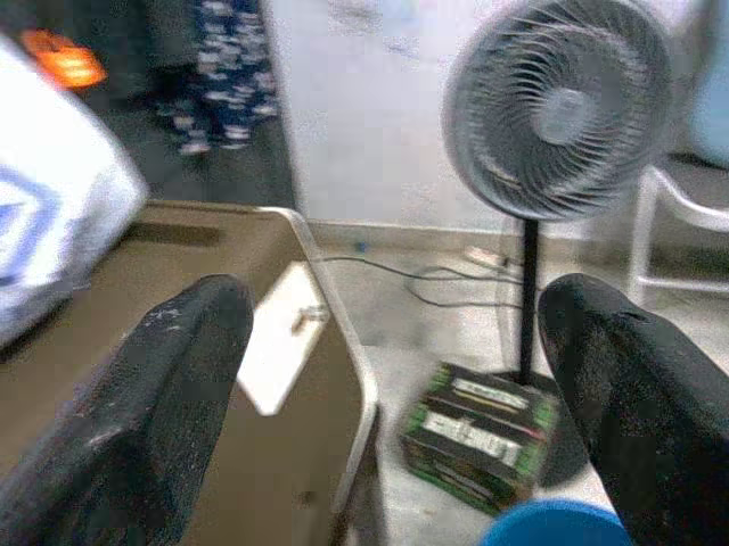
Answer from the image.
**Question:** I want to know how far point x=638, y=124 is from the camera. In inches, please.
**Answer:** 21.2 inches

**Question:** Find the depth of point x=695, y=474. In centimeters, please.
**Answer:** 5.8 centimeters

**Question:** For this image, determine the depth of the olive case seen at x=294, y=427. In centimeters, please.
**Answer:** 29.8 centimeters

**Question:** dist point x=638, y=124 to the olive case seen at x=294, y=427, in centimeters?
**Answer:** 51.0 centimeters

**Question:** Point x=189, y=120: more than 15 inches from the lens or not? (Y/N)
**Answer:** Y

